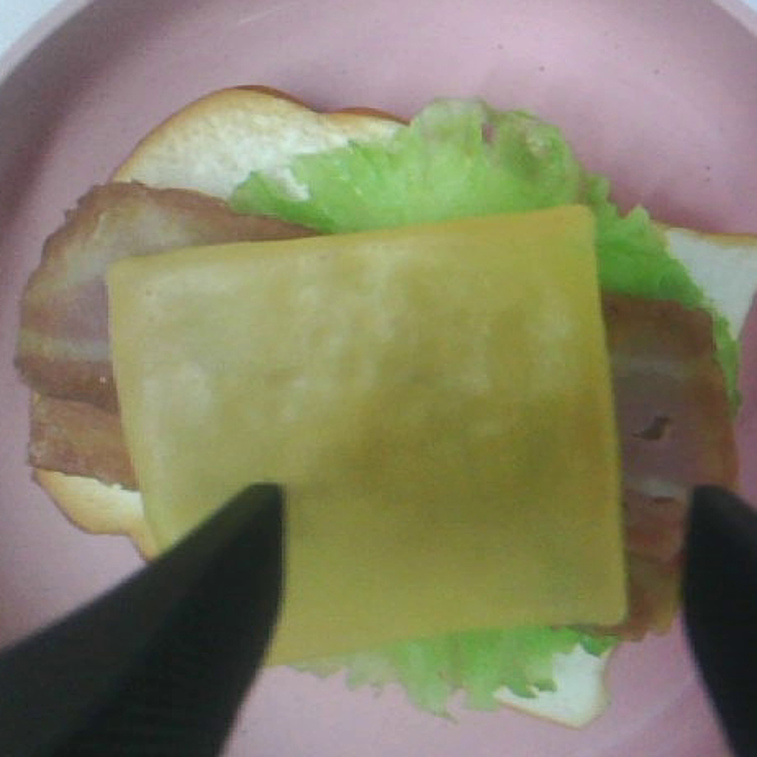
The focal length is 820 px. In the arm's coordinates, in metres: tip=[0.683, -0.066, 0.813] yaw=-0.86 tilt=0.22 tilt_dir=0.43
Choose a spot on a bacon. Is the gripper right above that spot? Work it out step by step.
Bacon: at (120, 220)
Spot straight below the gripper: (481, 513)
Error right in the image ≈ -0.062 m
Error up in the image ≈ 0.046 m
Image right, in the arm's axes = (cos(yaw), sin(yaw)) = (cos(-0.86), sin(-0.86)) = (0.652, -0.758)
Image up, in the arm's axes = (-sin(yaw), cos(yaw)) = (0.758, 0.652)
Move = error right · image right + error up · image up = -0.062 · (0.652, -0.758) + 0.046 · (0.758, 0.652) = (-0.006, 0.077) m
Target = tip + move = (0.683, -0.066) + (-0.006, 0.077) = (0.677, 0.011) m
Distance to move = √((-0.006)² + 0.077²) = 0.077 m
Lined up (within 0.02 m)? 0.077 ≥ 0.02, so no
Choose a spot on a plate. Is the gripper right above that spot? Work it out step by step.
Plate: at (677, 94)
Spot straight below the gripper: (481, 513)
Error right in the image ≈ 0.046 m
Error up in the image ≈ 0.074 m
Image right, in the arm's axes = (cos(yaw), sin(yaw)) = (cos(-0.86), sin(-0.86)) = (0.652, -0.758)
Image up, in the arm's axes = (-sin(yaw), cos(yaw)) = (0.758, 0.652)
Move = error right · image right + error up · image up = 0.046 · (0.652, -0.758) + 0.074 · (0.758, 0.652) = (0.086, 0.013) m
Target = tip + move = (0.683, -0.066) + (0.086, 0.013) = (0.769, -0.053) m
Distance to move = √(0.086² + 0.013²) = 0.087 m
Lined up (within 0.02 m)? 0.087 ≥ 0.02, so no
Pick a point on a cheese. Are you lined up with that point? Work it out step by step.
Cheese: at (412, 376)
Spot straight below the gripper: (481, 513)
Error right in the image ≈ -0.011 m
Error up in the image ≈ 0.023 m
Image right, in the arm's axes = (cos(yaw), sin(yaw)) = (cos(-0.86), sin(-0.86)) = (0.652, -0.758)
Image up, in the arm's axes = (-sin(yaw), cos(yaw)) = (0.758, 0.652)
Move = error right · image right + error up · image up = -0.011 · (0.652, -0.758) + 0.023 · (0.758, 0.652) = (0.010, 0.023) m
Target = tip + move = (0.683, -0.066) + (0.010, 0.023) = (0.693, -0.043) m
Distance to move = √(0.010² + 0.023²) = 0.025 m
Lined up (within 0.02 m)? 0.025 ≥ 0.02, so no
